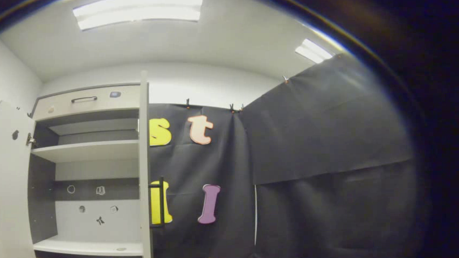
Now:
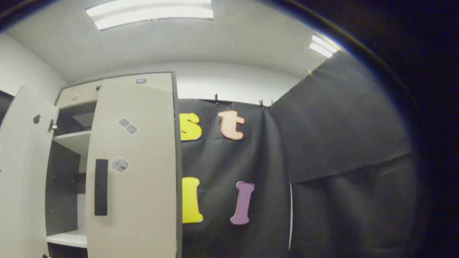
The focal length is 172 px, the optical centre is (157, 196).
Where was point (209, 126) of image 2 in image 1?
[178, 131]
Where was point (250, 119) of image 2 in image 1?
[219, 124]
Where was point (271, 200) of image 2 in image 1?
[236, 200]
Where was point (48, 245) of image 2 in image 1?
[35, 252]
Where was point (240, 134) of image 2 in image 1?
[208, 139]
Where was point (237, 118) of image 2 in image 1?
[206, 123]
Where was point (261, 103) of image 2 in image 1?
[231, 107]
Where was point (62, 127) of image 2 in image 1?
[39, 139]
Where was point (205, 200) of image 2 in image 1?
[174, 202]
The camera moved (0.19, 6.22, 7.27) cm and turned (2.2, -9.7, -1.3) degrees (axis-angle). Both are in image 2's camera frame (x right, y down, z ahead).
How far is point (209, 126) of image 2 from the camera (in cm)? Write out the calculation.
In image 1: (178, 131)
Lens distortion: too large to triangulate
Depth by eye ≈ 104.0 cm
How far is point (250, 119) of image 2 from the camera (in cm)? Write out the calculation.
In image 1: (219, 124)
Lens distortion: too large to triangulate
Depth by eye ≈ 99.1 cm
